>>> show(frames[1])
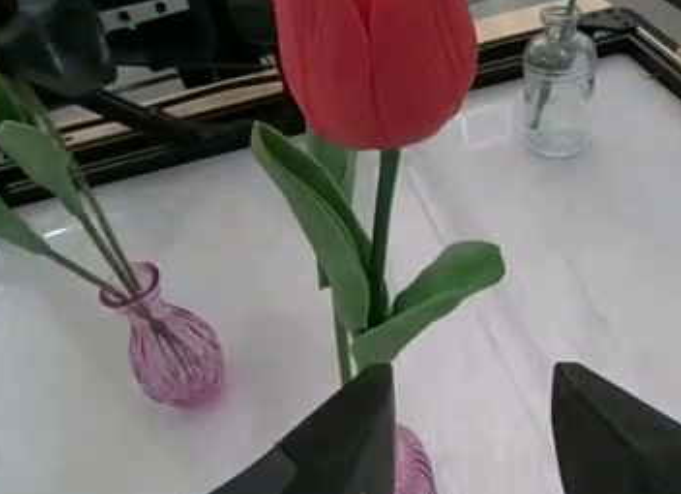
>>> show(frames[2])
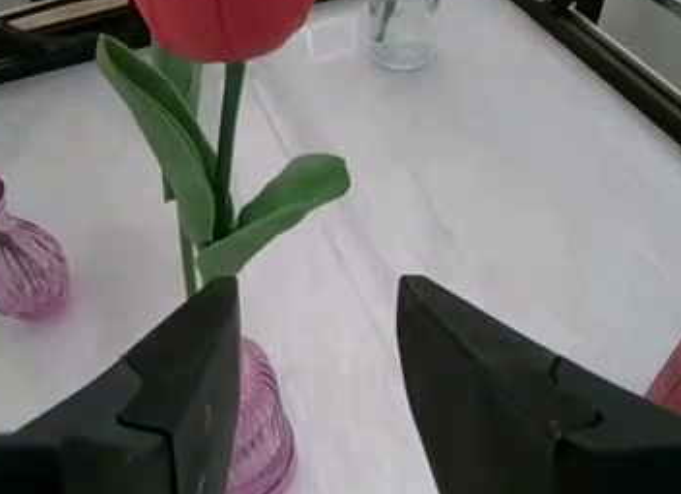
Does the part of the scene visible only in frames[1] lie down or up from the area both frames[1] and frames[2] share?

Up

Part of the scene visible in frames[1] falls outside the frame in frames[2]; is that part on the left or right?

Left

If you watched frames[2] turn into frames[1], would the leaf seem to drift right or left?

Right

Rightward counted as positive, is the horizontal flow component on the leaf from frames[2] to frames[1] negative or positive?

Positive

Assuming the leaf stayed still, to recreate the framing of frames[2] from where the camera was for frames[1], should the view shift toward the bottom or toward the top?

Toward the bottom

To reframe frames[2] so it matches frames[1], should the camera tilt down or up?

Up

